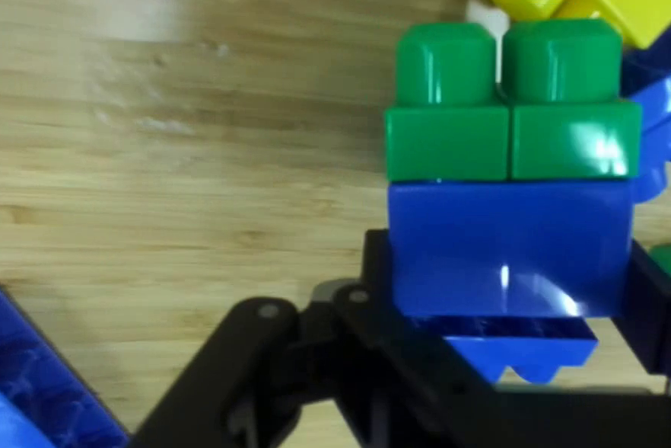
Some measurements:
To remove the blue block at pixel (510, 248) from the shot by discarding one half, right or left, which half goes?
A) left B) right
B)
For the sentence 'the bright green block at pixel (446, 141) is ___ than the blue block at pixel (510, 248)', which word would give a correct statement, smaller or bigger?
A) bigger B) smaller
B)
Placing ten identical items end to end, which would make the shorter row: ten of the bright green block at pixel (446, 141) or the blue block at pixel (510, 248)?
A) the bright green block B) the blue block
A)
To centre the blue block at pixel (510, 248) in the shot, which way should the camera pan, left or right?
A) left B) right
B)
